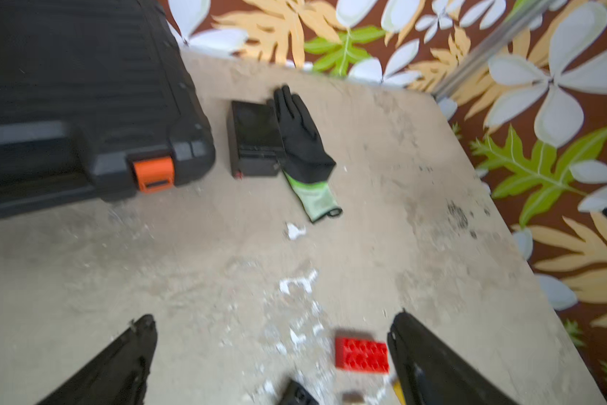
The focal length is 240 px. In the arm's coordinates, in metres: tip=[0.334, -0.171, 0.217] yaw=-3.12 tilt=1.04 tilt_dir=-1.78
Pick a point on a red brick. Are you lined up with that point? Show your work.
Red brick: pixel (362, 354)
Going straight down, the gripper lands at: (208, 338)
Gap right in the image ~ 0.181 m
Gap up in the image ~ -0.016 m
Image right, in the arm's axes = (cos(yaw), sin(yaw)) = (cos(-3.12), sin(-3.12)) = (-1.000, -0.022)
Image up, in the arm's axes = (-sin(yaw), cos(yaw)) = (0.022, -1.000)
Move = gap right * image right + gap up * image up = 0.181 * (-1.000, -0.022) + (-0.016) * (0.022, -1.000) = (-0.181, 0.012) m
New position = tip + move = (0.334, -0.171) + (-0.181, 0.012) = (0.153, -0.159) m
Distance to move = sqrt((-0.181)**2 + 0.012**2) = 0.181 m
Lined up (within 0.02 m)? 0.181 >= 0.02, so no
